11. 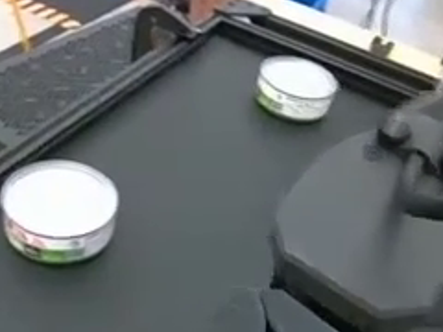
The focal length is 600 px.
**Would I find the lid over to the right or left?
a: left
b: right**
a: left

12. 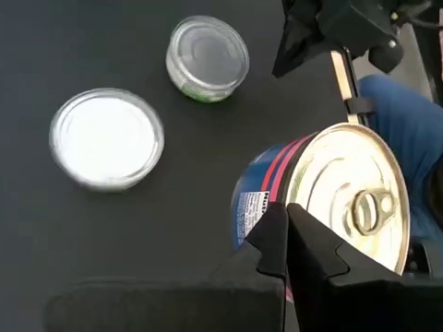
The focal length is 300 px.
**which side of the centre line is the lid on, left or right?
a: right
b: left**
a: right

